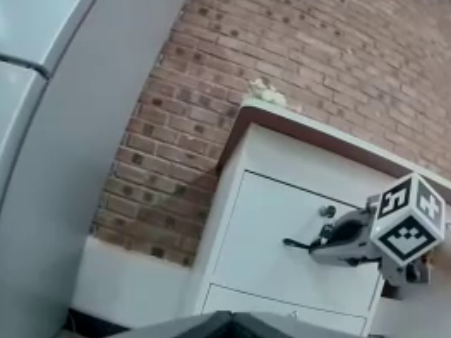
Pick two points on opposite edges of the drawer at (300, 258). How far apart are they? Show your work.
True size ~ 18.7 cm
Edge pixels: (288, 301), (319, 196)
Size in pixels = sqrt((319 - 288)**2 + (301 - 196)**2) = 109 px
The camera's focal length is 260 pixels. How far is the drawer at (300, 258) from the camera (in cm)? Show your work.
Depth = focal length * true size / size in pixels = 260 * 18.7 / 109 = 44.6 cm
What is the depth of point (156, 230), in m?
0.914
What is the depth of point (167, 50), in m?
0.973
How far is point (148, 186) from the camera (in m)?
0.922
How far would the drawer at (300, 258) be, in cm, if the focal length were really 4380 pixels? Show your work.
Depth = focal length * true size / size in pixels = 4380 * 18.7 / 109 = 751.4 cm
